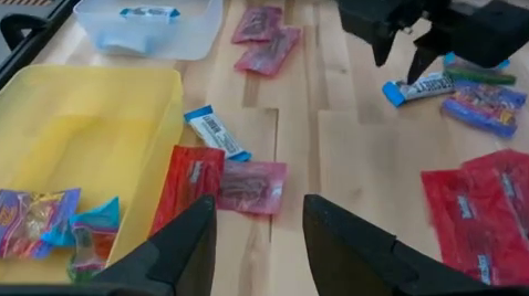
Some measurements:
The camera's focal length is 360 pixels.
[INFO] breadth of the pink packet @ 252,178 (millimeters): 57
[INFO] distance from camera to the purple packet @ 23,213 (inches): 13
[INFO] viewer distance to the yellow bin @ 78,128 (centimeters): 41
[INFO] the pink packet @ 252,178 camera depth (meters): 0.34
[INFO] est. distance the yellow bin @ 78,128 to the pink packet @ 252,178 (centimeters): 22
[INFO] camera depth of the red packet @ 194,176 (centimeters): 34
